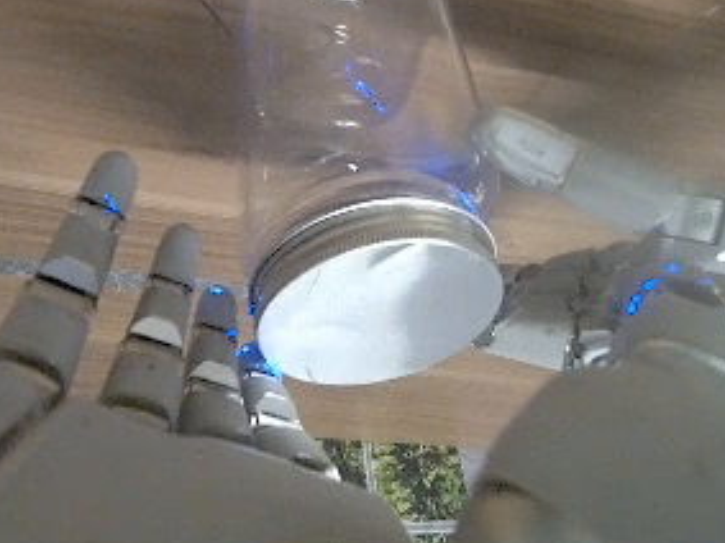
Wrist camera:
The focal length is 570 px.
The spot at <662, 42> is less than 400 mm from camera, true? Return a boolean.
true
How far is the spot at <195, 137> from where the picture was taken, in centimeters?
29.8 cm or so.
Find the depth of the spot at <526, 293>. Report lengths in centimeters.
Its depth is about 24.6 cm.
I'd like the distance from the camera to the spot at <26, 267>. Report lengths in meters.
That's 0.365 m.
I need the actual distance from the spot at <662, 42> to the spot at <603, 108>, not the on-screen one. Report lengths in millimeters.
It's about 37 mm.
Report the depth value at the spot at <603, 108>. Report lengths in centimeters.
About 31.0 cm.
